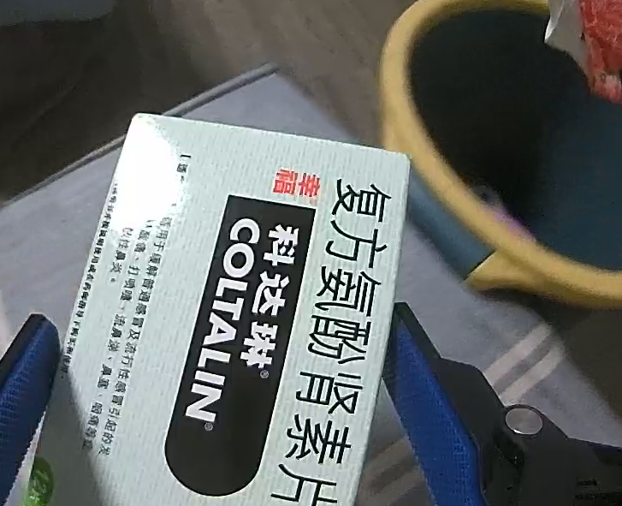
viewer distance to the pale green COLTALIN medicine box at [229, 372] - 10.3 cm.
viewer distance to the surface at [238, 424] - 9.9 cm.
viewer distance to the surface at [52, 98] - 58.8 cm.
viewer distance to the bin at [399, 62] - 30.0 cm.
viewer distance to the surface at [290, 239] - 11.2 cm.
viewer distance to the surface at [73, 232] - 27.0 cm.
